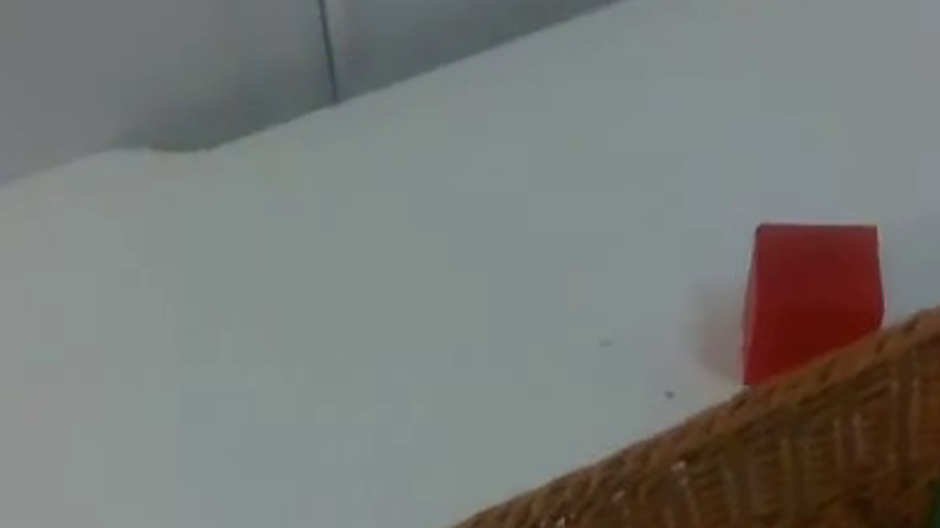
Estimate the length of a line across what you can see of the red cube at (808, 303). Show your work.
Actual size ~ 5.1 cm
Edge pixels: (747, 303), (883, 303)
Size in pixels = 883 - 747 = 136 px
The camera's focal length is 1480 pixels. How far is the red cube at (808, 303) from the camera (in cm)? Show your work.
Distance = focal length * actual size / size in pixels = 1480 * 5.1 / 136 = 55.5 cm
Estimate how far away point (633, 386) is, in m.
0.63
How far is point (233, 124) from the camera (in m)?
0.81
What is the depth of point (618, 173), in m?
0.73
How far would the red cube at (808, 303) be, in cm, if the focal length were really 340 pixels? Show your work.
Distance = focal length * actual size / size in pixels = 340 * 5.1 / 136 = 12.7 cm
